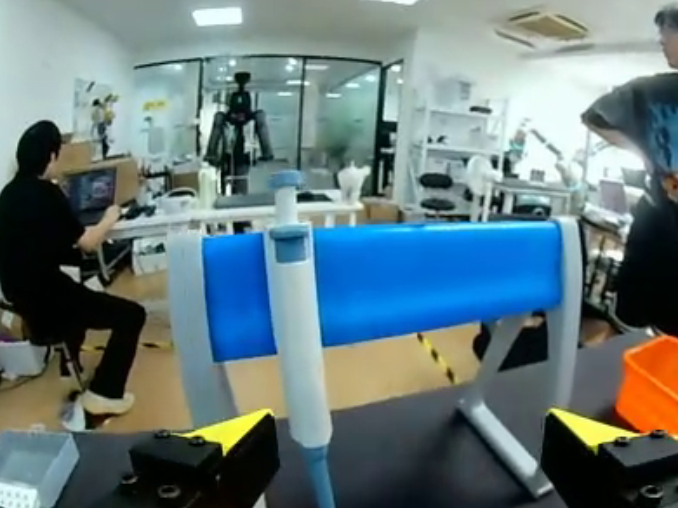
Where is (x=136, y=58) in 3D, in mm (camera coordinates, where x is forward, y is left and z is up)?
(4587, 3325, 3062)

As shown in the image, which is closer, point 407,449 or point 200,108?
point 407,449

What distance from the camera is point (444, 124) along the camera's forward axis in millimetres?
4490

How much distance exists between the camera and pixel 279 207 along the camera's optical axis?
0.187m

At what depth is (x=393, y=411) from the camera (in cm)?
43.0

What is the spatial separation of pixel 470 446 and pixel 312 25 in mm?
5227

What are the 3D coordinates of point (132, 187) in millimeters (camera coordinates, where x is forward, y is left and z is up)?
(3034, 1947, 640)

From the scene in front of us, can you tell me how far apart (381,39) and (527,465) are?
5.707 m

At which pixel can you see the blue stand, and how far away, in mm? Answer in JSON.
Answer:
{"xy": [390, 282], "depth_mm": 221}

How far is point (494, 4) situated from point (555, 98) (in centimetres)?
239.3

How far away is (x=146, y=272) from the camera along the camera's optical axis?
2.929 m

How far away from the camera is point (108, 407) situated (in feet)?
4.417

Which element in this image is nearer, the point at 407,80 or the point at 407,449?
the point at 407,449

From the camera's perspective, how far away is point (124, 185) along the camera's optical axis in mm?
2851

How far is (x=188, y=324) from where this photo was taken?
0.610ft

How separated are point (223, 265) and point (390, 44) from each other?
588.0 centimetres

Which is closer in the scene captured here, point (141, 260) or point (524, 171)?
point (141, 260)

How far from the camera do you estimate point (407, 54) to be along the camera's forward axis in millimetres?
4437
